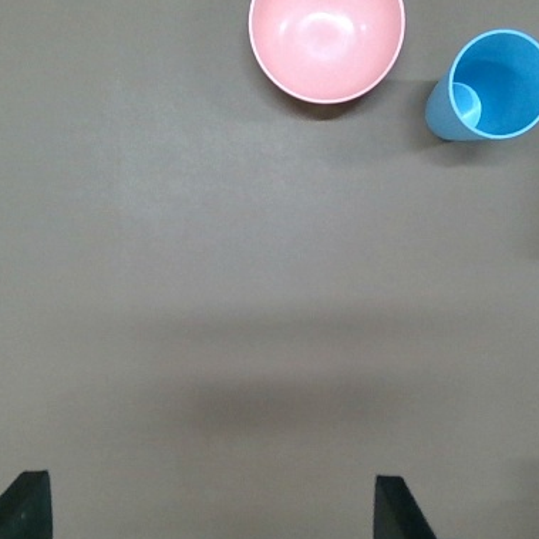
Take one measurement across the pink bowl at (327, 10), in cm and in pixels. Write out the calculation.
Real size ≈ 13.6 cm
Opposite edges: (249, 23), (404, 23)
Size in the image = 404 - 249 = 155 px
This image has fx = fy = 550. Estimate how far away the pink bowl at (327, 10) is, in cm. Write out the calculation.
Distance from the camera = focal length × real size / size in the image = 550 × 13.6 / 155 = 48.3 cm
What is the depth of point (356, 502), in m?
0.580
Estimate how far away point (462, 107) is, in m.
0.526
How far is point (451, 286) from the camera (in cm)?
55.2
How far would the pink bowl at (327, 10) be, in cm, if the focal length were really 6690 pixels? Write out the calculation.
Distance from the camera = focal length × real size / size in the image = 6690 × 13.6 / 155 = 587.0 cm
